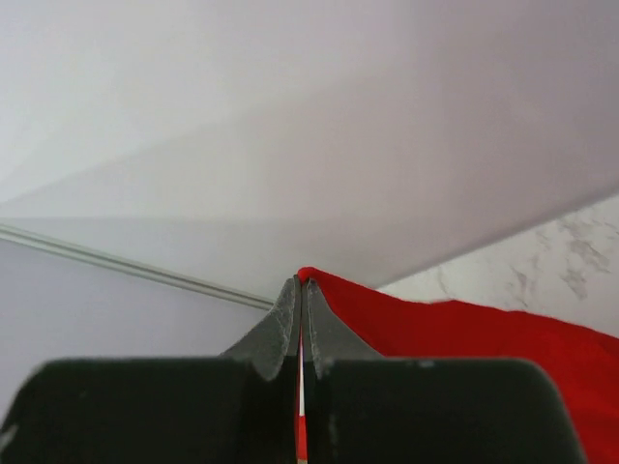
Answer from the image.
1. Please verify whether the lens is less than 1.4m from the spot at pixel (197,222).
yes
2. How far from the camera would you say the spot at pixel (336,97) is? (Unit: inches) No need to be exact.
roughly 18in
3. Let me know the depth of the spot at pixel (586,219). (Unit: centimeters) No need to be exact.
roughly 57cm
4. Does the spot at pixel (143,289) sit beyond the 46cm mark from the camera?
yes
